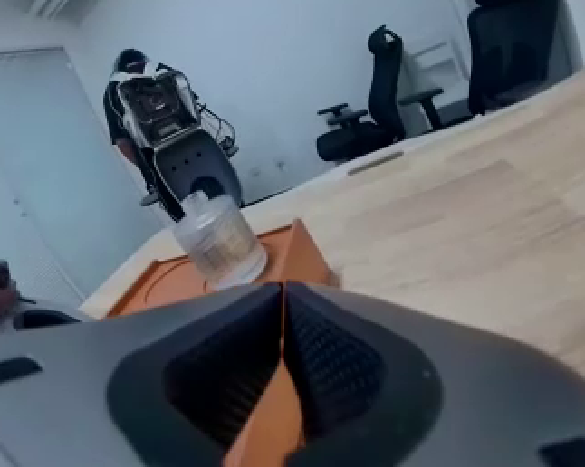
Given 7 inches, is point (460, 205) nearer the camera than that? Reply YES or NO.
NO

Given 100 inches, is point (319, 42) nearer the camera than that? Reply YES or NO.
YES

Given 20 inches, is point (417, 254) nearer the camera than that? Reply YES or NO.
YES

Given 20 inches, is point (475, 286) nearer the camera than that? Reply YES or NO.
YES

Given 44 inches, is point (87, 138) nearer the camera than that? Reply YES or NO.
NO

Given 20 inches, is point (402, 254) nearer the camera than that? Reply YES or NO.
YES

